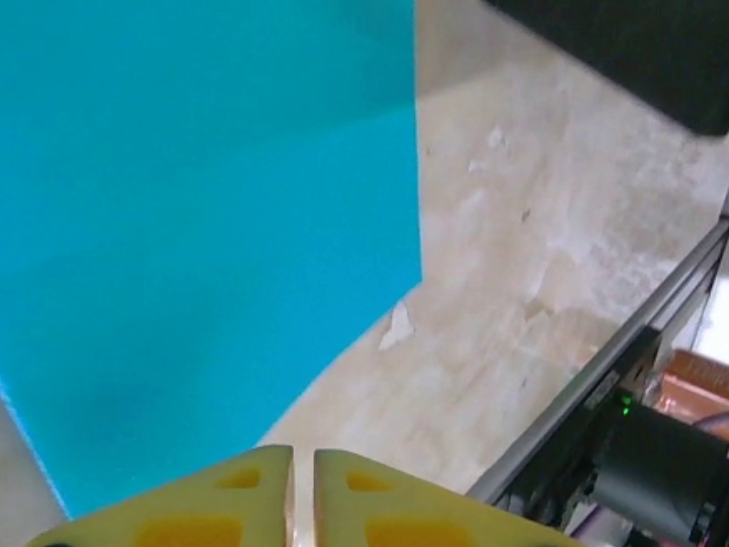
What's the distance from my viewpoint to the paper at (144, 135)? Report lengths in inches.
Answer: 3.5 inches
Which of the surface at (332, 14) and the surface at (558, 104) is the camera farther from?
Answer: the surface at (558, 104)
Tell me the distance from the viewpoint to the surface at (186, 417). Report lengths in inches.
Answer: 4.6 inches
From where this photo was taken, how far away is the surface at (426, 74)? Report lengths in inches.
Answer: 5.6 inches
